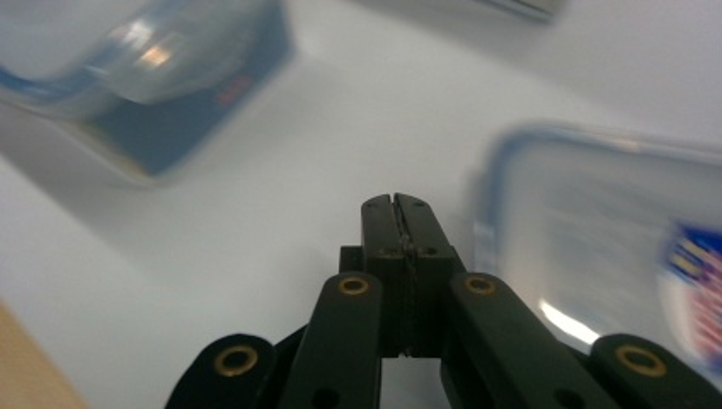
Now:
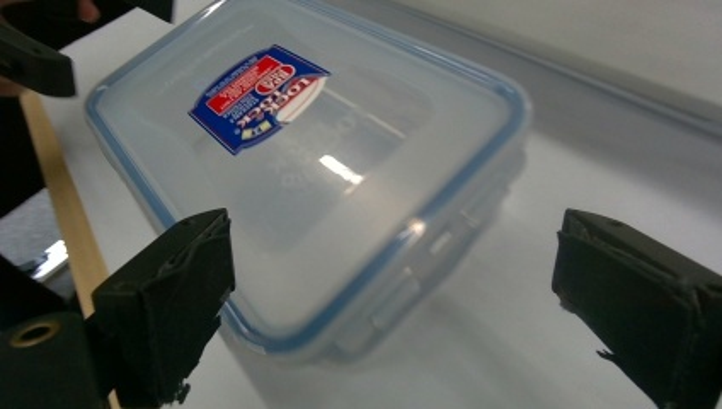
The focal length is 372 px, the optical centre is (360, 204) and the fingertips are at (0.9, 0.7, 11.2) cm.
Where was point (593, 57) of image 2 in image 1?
out of view
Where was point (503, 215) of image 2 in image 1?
[302, 54]
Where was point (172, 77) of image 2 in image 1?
out of view
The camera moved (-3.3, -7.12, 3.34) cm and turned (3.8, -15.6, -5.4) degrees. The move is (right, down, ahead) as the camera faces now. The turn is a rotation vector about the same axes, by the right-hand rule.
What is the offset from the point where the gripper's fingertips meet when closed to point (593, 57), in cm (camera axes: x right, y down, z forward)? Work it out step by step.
Match in image 1: out of view, so can't triangulate
Estimated depth ≈ 19.1 cm
Right of the camera = (x − centre x) × depth ÷ focal length = (593 − 360) × 19.1 ÷ 372 = 12.0 cm
Down from the camera = (y − centre y) × depth ÷ focal length = (57 − 204) × 19.1 ÷ 372 = -7.5 cm
From the fingertips = (right, down, depth) − fingertips = (12.0, -7.5, 19.1) − (0.9, 0.7, 11.2) = (11.1, -8.2, 7.9) cm
Between the fingers? no
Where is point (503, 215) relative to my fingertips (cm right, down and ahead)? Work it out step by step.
Match in image 1: (302, 54)
Lens distortion: small
Without the rotation = (302, 54) rotated by (-3.8, 15.6, 5.4) degrees = (417, 82)
Disparity in y = 82 − 215 = -133 px
Pixels from centre = 82 − 204 = -122 px
Depth = (focal length × move down − pixels from centre × move ahead) ÷ disparity = (372 × (-7.12) − (-122) × 3.34) ÷ (-133) = (-2648.64 − (-407.48)) ÷ (-133) = -2241.16 ÷ (-133) = 16.9 cm
Right of the camera = (x − centre x) × depth ÷ focal length = (503 − 360) × 16.9 ÷ 372 = 6.5 cm
Down from the camera = (y − centre y) × depth ÷ focal length = (215 − 204) × 16.9 ÷ 372 = 0.5 cm
From the fingertips = (right, down, depth) − fingertips = (6.5, 0.5, 16.9) − (0.9, 0.7, 11.2) = (5.6, -0.2, 5.7) cm
Between the fingers? no
